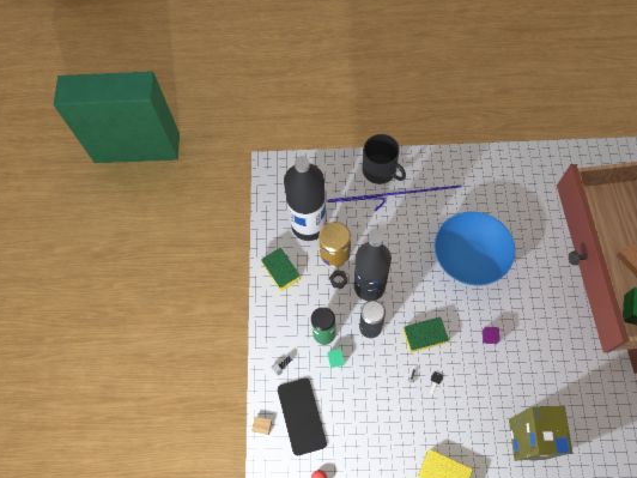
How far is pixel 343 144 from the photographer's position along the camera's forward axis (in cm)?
265.2

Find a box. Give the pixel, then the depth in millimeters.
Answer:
[636,260], 1201 millimeters

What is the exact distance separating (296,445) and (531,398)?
529 millimetres

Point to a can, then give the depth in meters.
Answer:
[371, 319], 1.369 meters

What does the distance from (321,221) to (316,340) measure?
28.0cm

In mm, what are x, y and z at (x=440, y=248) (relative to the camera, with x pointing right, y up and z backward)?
(290, -23, -1543)

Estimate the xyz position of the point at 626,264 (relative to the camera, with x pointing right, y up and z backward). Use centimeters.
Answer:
(57.7, -4.7, -121.3)

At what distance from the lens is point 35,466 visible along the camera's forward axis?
86.25 inches

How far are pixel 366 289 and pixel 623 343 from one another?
0.543 m

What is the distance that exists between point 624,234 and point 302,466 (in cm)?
81.1

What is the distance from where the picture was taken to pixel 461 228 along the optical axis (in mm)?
1572

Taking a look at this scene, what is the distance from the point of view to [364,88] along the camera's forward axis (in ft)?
9.043

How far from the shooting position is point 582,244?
47.11 inches

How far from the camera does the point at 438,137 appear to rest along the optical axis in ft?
8.696

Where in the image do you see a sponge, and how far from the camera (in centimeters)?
[280, 268], 152.9 centimeters

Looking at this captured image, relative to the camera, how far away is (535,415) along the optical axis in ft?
4.043

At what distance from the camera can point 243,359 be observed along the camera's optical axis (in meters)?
2.314
